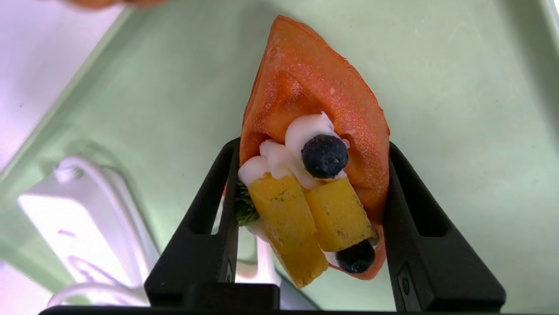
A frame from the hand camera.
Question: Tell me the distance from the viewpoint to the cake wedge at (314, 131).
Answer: Somewhere near 3.5in.

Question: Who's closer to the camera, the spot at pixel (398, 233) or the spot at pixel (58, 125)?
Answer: The spot at pixel (398, 233), by the look of it.

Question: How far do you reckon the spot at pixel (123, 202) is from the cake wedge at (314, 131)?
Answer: It comes to 5.6in.

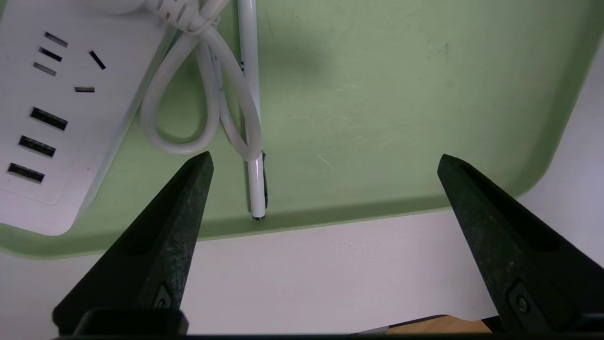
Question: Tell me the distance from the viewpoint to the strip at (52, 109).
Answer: Somewhere near 4.9in.

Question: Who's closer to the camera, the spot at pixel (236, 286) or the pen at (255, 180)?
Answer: The pen at (255, 180), by the look of it.

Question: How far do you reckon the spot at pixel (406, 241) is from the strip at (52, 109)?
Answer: It comes to 9.6in.

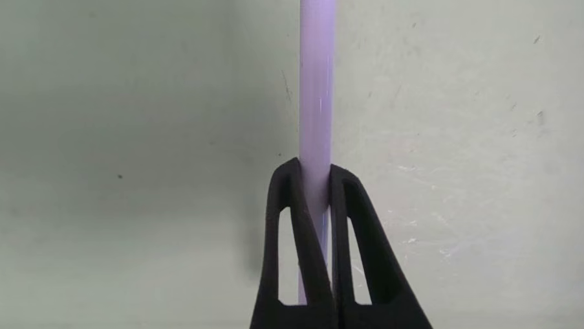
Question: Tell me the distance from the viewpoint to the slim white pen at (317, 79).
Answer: Somewhere near 5.1in.

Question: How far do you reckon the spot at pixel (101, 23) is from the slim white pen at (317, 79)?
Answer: It comes to 3.8in.

